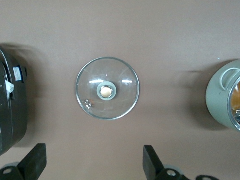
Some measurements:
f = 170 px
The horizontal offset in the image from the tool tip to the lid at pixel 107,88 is 1.9 cm to the right.
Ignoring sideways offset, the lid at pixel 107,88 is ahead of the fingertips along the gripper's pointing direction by 40.4 cm.
